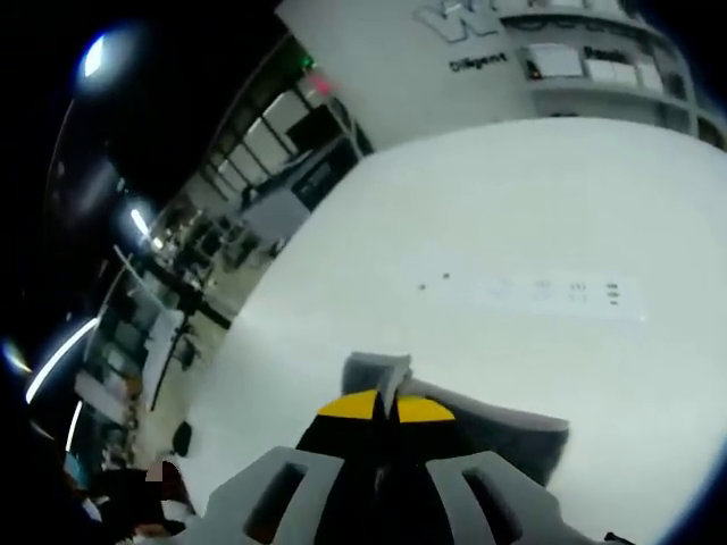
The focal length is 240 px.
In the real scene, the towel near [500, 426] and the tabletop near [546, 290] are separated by 14 centimetres, point to point.
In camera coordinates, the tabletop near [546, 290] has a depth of 20 centimetres.
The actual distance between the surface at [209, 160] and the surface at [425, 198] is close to 579 centimetres.
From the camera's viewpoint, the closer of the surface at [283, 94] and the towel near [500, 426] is the towel near [500, 426].
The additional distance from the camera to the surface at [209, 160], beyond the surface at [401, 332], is 358 centimetres.
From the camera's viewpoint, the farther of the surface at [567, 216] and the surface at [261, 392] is the surface at [261, 392].
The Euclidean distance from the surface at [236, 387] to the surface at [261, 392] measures 9 centimetres.
